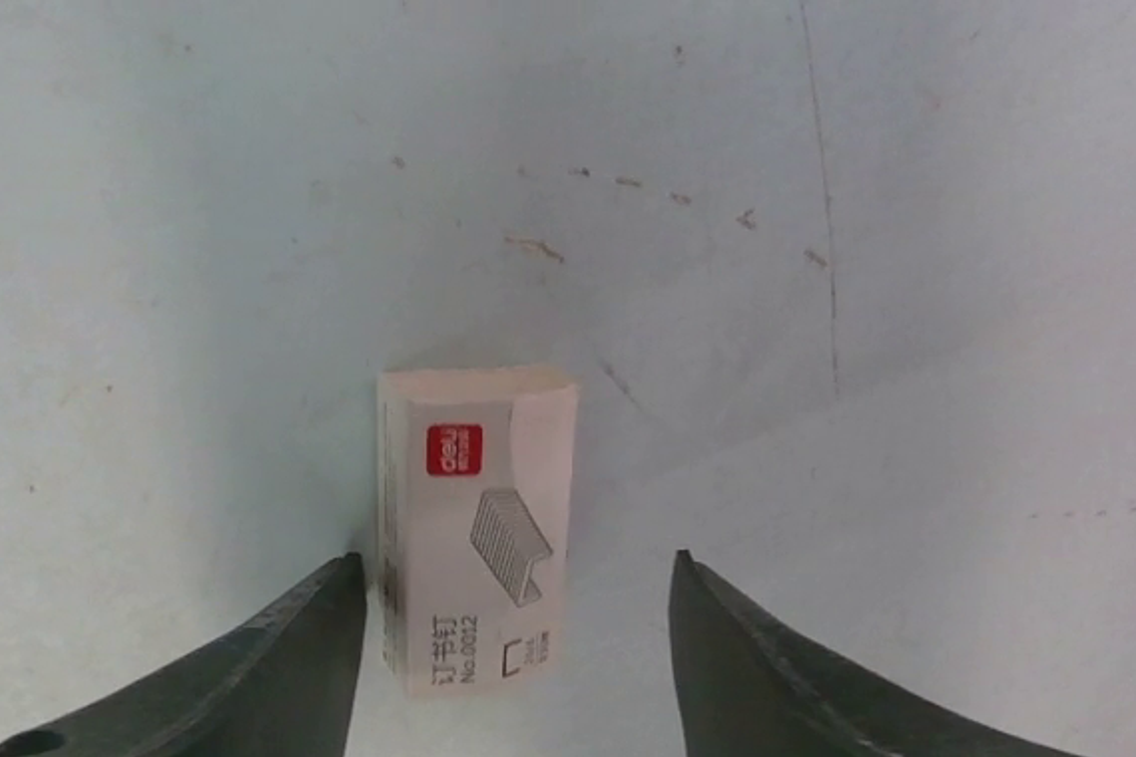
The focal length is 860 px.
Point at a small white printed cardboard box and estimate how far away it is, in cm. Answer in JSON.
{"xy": [475, 423], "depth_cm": 13.1}
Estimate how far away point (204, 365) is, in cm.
12.9
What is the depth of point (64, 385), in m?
0.122
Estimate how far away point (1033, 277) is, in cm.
19.6
